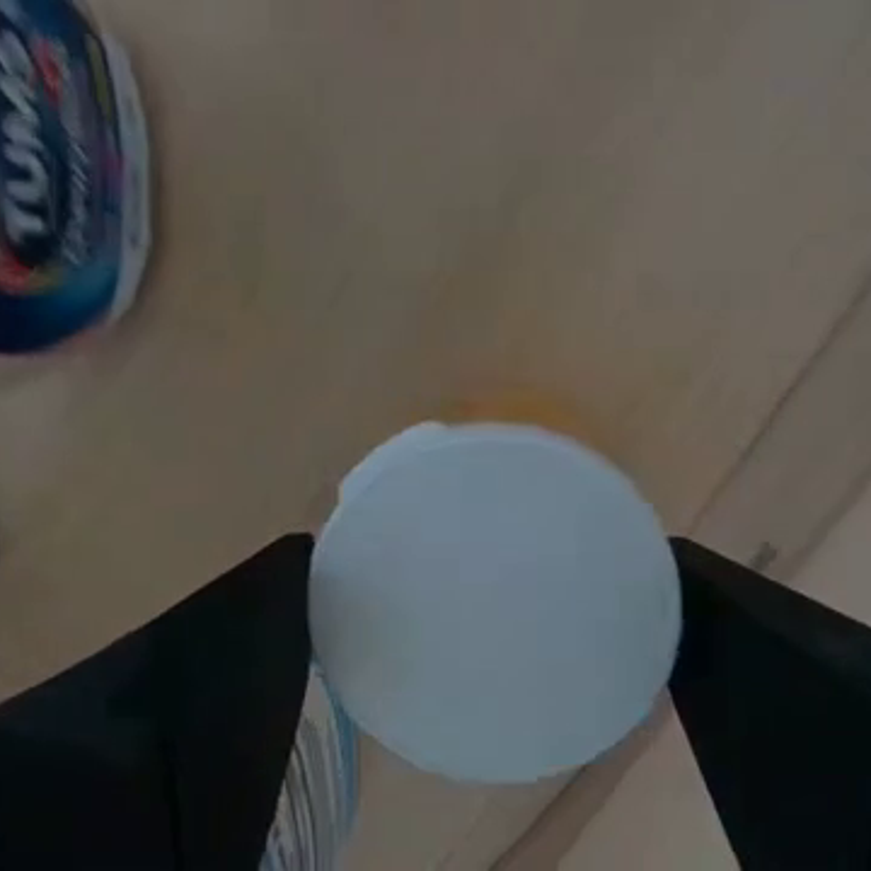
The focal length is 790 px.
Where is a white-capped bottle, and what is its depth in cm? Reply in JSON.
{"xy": [492, 601], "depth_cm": 9.3}
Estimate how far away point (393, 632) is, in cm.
9.4
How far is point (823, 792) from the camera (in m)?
0.070
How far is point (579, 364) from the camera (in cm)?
15.3
